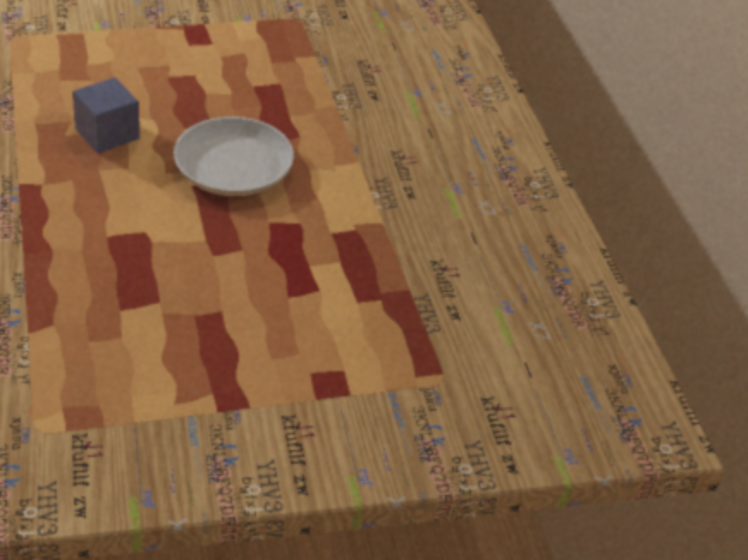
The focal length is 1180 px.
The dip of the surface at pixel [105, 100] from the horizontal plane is 1°.
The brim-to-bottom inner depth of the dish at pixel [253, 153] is 1.5cm.
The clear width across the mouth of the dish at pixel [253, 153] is 11.3cm.
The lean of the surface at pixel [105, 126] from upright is 1°.
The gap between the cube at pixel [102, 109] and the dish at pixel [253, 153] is 4.4cm.
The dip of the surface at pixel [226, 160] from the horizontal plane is 0°.
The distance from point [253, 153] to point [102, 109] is 15.7cm.
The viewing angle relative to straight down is 46°.
